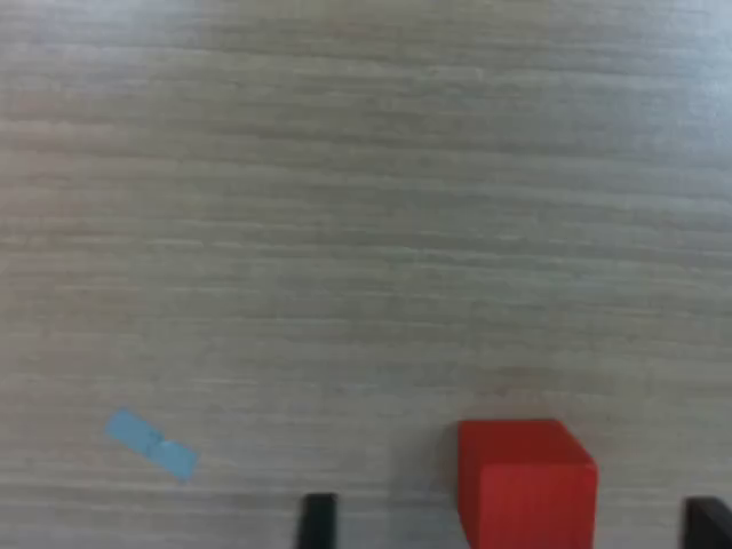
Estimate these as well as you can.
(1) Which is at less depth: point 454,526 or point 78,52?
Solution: Point 78,52.
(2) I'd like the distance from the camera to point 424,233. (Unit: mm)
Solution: 165 mm.
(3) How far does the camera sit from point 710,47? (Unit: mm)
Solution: 160 mm.
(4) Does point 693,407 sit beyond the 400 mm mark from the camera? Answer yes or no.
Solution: No.
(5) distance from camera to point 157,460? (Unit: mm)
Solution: 173 mm.
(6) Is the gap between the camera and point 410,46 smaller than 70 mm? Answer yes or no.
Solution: No.
